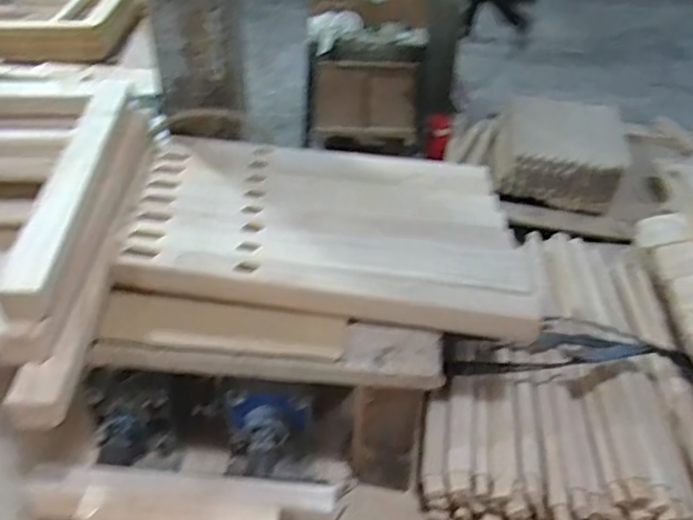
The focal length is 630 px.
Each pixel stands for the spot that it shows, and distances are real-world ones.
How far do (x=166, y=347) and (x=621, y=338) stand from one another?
525 millimetres

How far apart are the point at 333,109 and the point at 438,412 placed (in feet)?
6.123

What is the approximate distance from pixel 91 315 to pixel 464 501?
0.418 meters

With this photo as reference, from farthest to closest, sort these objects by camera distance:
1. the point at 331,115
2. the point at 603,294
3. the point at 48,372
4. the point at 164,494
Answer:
1. the point at 331,115
2. the point at 603,294
3. the point at 164,494
4. the point at 48,372

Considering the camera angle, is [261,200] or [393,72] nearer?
[261,200]

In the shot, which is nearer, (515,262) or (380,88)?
(515,262)

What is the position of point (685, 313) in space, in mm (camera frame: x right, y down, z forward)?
(425, 68, 795)

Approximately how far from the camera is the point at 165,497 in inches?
22.79

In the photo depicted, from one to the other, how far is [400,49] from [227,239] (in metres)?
1.728

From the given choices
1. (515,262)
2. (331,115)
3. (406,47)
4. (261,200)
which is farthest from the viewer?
(331,115)

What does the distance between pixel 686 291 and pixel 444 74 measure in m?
1.870

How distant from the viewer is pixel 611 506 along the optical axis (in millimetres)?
638

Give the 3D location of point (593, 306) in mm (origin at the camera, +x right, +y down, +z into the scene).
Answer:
(320, 60, 822)

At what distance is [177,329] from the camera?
1.995 ft

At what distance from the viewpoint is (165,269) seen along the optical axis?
2.030 ft

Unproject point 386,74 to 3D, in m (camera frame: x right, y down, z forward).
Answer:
(0.143, -0.661, 2.252)

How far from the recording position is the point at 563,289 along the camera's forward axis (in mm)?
836

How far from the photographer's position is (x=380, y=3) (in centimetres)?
234.3

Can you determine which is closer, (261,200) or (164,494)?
(164,494)

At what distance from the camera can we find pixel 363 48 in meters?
2.229

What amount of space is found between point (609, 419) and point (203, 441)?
0.452 meters

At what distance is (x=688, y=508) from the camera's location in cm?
63.0

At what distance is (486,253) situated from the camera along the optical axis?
0.673 meters
